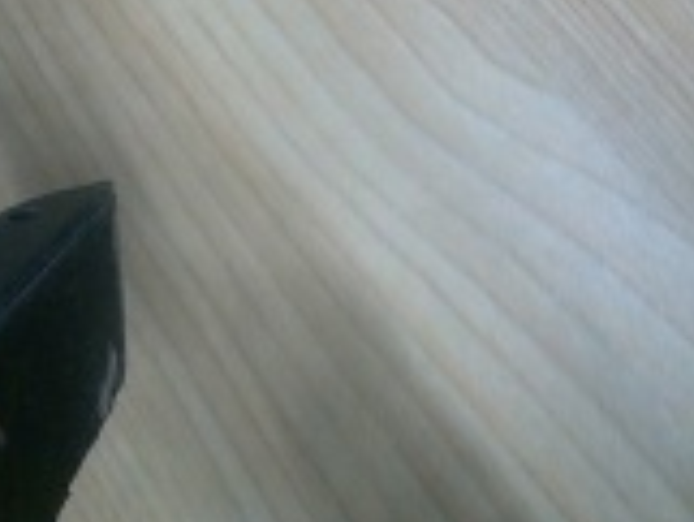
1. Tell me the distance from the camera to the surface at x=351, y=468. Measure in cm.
14 centimetres
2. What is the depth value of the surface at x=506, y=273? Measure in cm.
15 centimetres
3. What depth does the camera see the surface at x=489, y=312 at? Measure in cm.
14 centimetres
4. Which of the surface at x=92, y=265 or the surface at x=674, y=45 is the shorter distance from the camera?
the surface at x=92, y=265
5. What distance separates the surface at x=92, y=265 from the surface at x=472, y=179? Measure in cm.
9 centimetres
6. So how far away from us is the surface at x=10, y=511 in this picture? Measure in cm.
6 centimetres
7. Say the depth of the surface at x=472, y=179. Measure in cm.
15 centimetres
